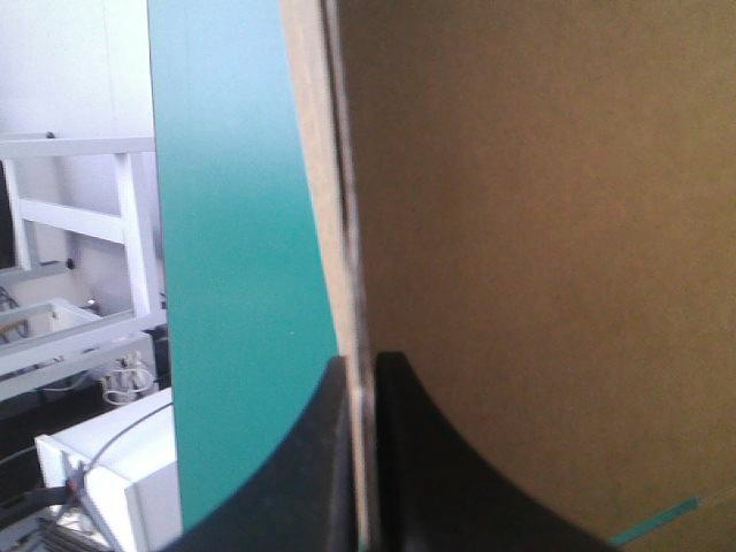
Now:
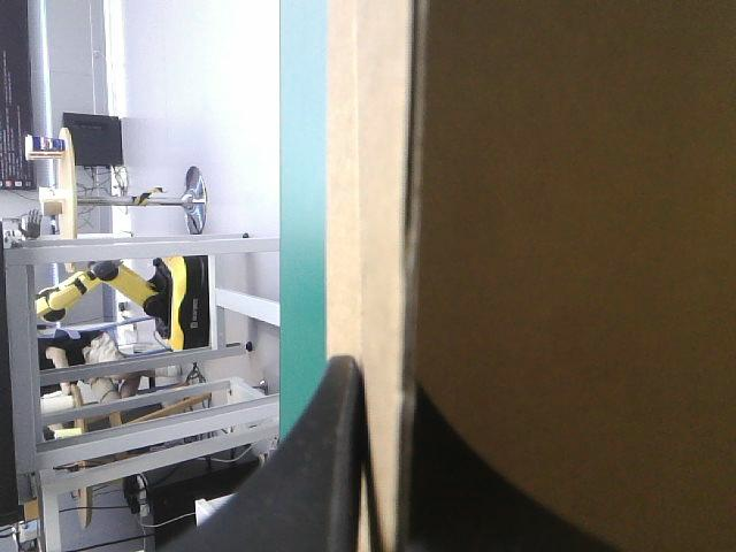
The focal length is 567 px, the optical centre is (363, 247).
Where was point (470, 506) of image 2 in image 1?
on the gripper
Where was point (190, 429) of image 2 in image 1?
[13, 361]
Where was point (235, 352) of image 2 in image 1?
[53, 271]
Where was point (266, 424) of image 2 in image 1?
[106, 347]
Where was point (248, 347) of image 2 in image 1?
[70, 265]
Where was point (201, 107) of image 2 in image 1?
out of view
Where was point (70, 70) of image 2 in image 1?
out of view
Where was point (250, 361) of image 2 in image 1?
[73, 280]
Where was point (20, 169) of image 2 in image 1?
out of view
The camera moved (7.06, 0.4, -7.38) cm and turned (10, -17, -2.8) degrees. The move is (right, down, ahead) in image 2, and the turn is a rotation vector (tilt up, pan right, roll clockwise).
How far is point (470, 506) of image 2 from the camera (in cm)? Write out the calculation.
Same point in image 1: it moves with the camera, so can't triangulate
Estimated depth: about 6.6 cm
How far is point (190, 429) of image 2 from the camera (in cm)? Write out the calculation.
Same point in image 1: (13, 361)
Lens distortion: small
With the camera's turn undone = (13, 361) rotated by (-10, 17, 2.8) degrees = (198, 435)
Shift in x = 198 - 190 = 8 px, too small to triangulate
Estimated depth: about 258.5 cm
